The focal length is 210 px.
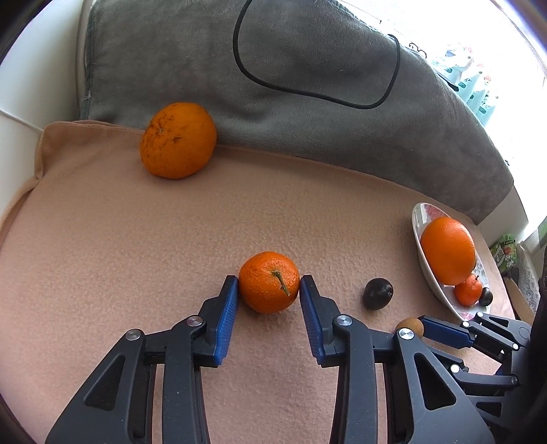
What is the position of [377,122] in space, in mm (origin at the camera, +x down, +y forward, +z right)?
(-109, 178, 112)

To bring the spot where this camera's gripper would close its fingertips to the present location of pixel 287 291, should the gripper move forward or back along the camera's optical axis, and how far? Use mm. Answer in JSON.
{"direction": "back", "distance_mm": 24}

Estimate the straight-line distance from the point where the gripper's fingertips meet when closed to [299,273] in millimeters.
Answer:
27

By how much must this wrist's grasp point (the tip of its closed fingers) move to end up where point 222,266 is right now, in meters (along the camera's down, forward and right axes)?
(-0.009, 0.004, -0.031)

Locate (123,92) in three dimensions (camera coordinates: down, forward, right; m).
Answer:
(-0.147, 0.151, -0.159)

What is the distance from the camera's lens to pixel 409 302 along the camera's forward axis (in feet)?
0.503

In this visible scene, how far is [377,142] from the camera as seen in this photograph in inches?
7.76

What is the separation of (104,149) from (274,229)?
19.9cm

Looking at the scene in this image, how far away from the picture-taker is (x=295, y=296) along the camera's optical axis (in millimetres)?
114

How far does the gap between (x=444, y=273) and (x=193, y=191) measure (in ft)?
0.826

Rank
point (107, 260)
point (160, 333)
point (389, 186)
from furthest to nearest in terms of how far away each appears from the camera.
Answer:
point (389, 186), point (107, 260), point (160, 333)

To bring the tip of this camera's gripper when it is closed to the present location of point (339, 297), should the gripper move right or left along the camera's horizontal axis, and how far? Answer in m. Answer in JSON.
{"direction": "right", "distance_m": 0.051}

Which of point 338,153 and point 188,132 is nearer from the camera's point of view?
point 188,132

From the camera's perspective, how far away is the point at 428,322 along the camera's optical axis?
0.397ft

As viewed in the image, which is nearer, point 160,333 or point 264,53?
point 160,333

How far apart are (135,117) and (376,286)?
0.287 meters

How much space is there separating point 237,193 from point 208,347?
5.35 inches

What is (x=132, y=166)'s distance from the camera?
0.548ft

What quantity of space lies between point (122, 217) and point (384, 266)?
22.7 cm

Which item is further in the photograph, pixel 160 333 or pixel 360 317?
pixel 360 317

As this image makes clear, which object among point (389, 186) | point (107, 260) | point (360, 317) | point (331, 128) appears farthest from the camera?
point (389, 186)

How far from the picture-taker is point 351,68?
0.480 feet

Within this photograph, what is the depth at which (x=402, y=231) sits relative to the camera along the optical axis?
21.4 cm

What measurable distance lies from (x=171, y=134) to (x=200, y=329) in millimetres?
142

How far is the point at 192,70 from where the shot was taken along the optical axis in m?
0.151

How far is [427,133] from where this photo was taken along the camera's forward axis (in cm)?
18.3

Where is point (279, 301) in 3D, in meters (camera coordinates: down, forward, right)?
(0.040, 0.108, 0.005)
